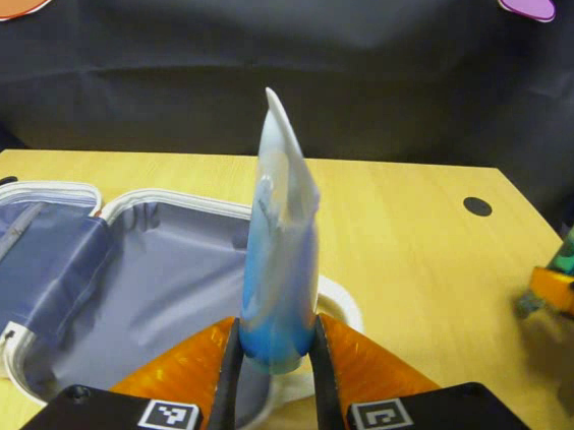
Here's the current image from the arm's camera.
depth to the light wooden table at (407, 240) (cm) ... 40.6
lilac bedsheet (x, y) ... not in view
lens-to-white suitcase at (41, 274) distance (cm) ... 23.1
